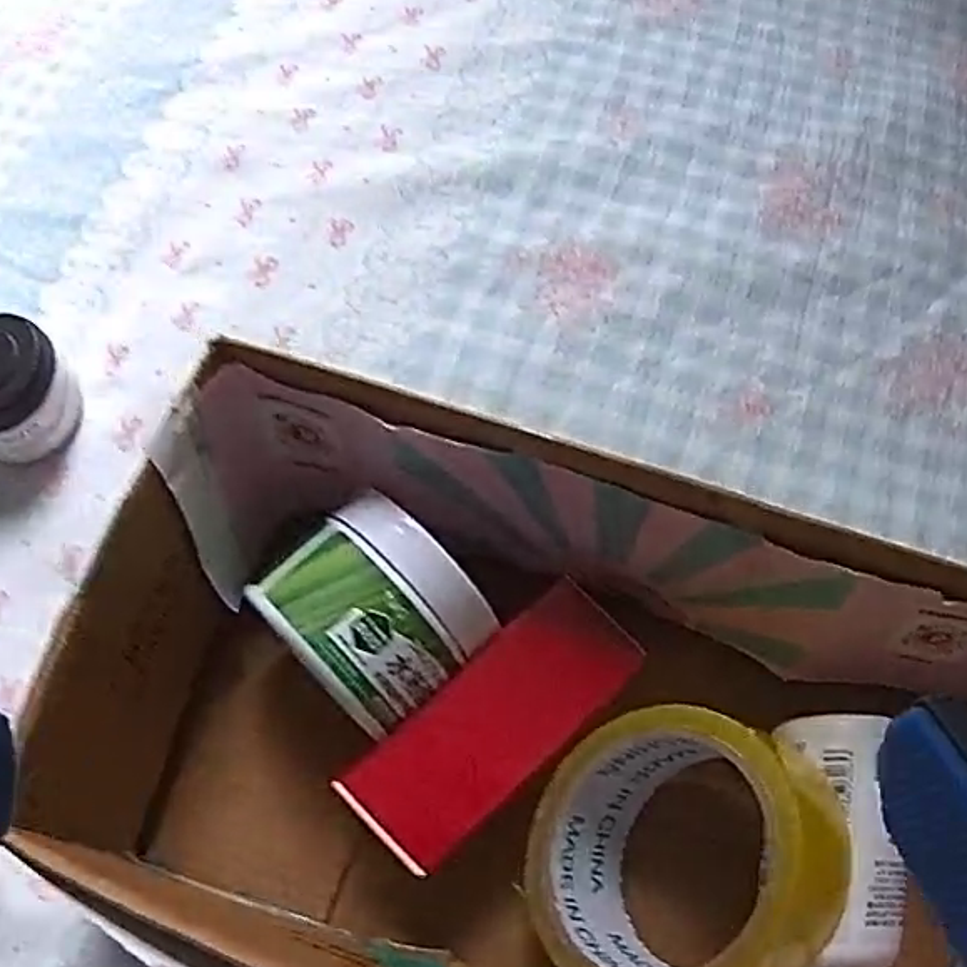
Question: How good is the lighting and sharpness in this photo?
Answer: The cloth is brightly lit while the inside of the box is shadowed, and the image is slightly soft.

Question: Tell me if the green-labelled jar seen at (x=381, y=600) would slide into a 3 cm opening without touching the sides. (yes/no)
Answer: No.

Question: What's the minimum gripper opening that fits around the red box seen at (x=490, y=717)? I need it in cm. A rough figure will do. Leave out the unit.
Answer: 4

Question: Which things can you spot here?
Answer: I can see an open cardboard box, a white tub with a green label, a red box, a roll of tape, a white container with printed text, a dark-lidded jar and a patterned cloth.

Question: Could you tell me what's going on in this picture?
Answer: An open cardboard box holding several packaged items and a roll of tape sits on a patterned cloth, with a small jar left outside it and blue gripper parts at the edges.

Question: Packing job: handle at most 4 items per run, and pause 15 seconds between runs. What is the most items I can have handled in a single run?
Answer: 4 items

